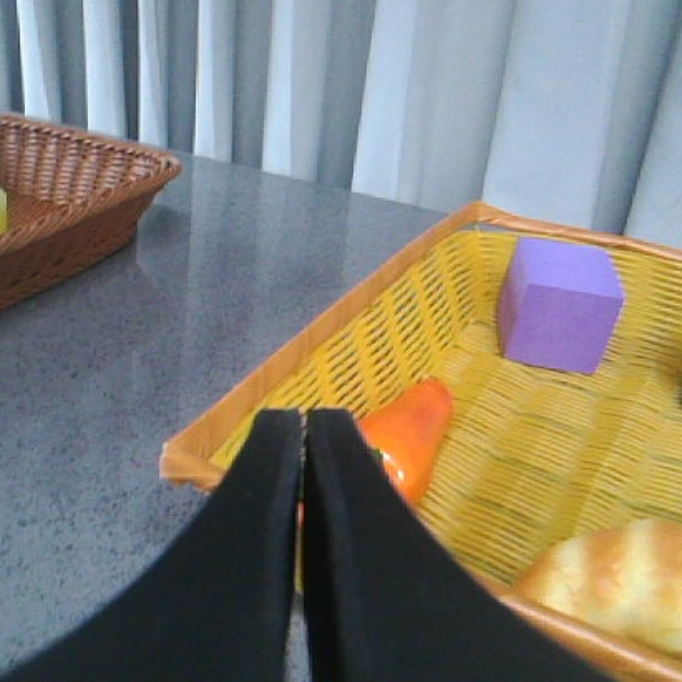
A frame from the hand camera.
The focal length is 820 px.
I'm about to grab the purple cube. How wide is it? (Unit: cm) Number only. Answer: 7.6
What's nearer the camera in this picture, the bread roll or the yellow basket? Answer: bread roll
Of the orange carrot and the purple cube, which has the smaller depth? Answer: orange carrot
